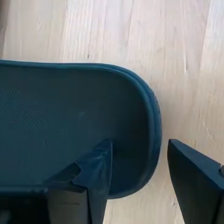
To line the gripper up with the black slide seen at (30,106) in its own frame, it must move 1.7 cm up.
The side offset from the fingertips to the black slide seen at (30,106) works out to 6.5 cm left.
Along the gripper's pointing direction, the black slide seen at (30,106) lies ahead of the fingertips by 2.1 cm.
